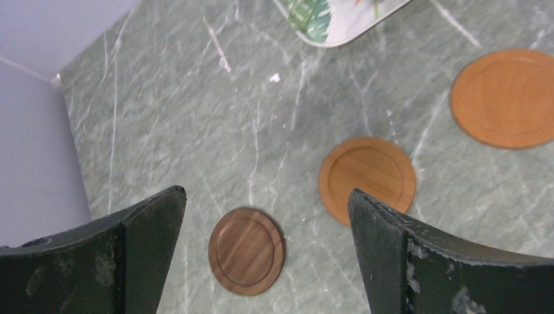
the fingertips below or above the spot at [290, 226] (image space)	above
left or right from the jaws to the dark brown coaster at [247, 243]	left
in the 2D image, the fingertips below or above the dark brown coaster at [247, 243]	above
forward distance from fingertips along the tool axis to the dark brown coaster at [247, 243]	4 cm
